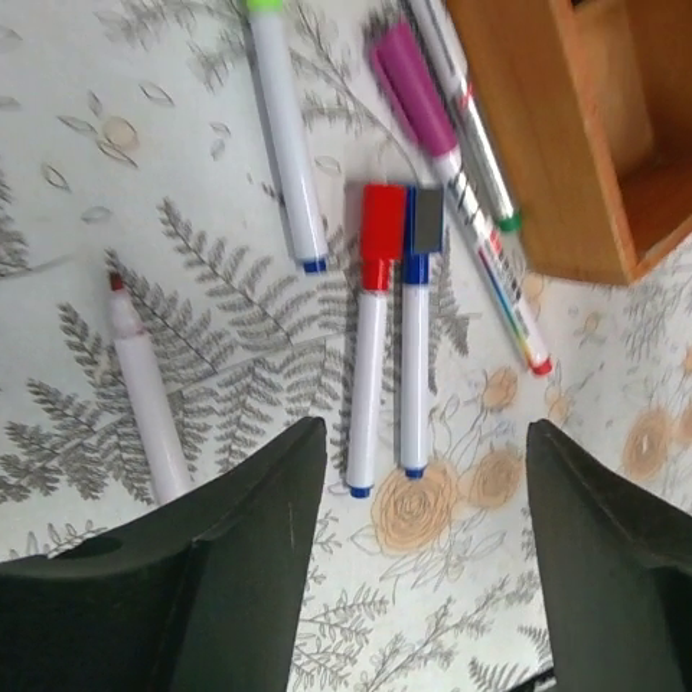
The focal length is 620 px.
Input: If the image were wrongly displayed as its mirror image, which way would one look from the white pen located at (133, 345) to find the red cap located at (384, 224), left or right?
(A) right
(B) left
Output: B
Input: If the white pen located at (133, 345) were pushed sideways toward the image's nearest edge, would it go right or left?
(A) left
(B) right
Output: A
